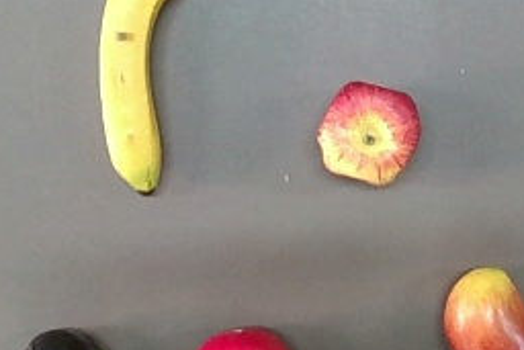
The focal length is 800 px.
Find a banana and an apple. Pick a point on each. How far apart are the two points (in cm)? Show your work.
Banana: at (138, 44), depth ≈ 51.3 cm
Apple: at (369, 132), depth ≈ 49.8 cm
Offset in the image plane ≈ 16.1 cm
Depth offset = 51.3 − 49.8 = 1.5 cm
Distance = √(offset in the image plane² + depth offset²) = √(16.1² + 1.5²) = 16.2 cm
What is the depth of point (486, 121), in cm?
55.8
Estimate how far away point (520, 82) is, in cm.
55.3
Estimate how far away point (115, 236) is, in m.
0.573
